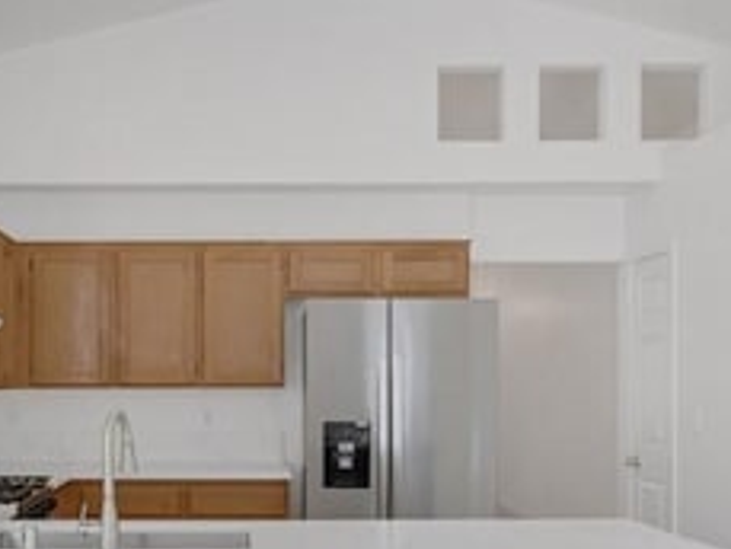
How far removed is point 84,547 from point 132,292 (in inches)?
105

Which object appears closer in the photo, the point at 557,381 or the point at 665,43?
the point at 665,43

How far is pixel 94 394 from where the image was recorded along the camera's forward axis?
524cm

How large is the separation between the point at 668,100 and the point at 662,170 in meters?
0.86

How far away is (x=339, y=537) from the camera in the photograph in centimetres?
251

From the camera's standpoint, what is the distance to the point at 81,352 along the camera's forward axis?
16.5ft

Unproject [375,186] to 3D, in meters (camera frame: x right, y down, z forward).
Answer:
(0.02, -0.44, 5.15)

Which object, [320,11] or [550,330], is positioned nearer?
[320,11]

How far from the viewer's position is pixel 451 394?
15.8 ft

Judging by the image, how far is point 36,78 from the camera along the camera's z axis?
16.0ft

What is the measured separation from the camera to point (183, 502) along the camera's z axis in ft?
15.2

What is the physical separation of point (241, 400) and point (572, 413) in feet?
9.01

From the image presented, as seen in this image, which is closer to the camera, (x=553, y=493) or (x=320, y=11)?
(x=320, y=11)

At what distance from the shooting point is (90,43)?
4.94 metres

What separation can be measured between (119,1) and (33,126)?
30.8 inches

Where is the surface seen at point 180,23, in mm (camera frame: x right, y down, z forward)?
(-985, -1283, 5012)

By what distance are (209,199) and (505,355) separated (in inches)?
123

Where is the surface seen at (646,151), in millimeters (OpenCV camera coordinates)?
(1402, -604, 5261)

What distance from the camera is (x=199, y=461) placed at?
17.0 feet

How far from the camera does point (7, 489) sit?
3.59m

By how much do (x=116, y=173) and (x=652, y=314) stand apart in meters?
2.93
